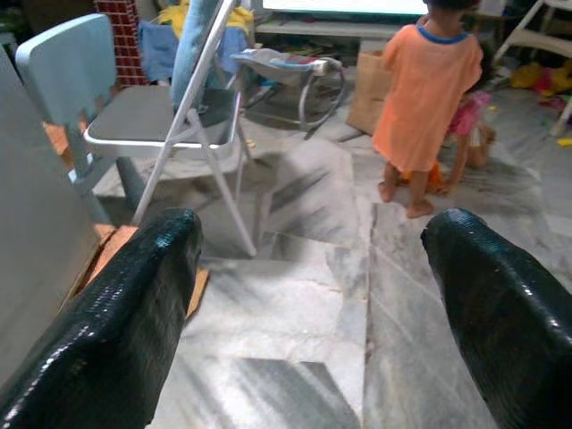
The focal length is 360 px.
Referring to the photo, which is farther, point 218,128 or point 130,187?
point 130,187

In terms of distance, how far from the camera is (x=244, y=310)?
100.1 centimetres

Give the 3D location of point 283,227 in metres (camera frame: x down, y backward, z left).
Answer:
(0.058, -1.256, 0.004)

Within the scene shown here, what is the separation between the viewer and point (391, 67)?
1105mm

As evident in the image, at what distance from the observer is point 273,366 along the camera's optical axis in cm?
88.4

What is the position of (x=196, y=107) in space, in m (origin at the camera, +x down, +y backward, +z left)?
(-0.272, -0.960, 0.234)

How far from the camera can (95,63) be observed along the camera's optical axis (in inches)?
37.71

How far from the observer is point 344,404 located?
824 mm

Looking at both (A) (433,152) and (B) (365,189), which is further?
(B) (365,189)

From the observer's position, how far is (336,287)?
41.73 inches

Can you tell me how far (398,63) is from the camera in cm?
107.3

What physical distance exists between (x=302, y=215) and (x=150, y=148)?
1.950 feet

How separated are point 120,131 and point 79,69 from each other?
0.176 m

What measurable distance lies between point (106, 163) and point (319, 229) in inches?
27.49

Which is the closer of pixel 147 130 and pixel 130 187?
pixel 147 130

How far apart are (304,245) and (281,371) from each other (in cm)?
42.4

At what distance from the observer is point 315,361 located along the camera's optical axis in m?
0.895

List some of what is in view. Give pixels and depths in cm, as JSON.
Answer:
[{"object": "person", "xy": [424, 85], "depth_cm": 105.1}]
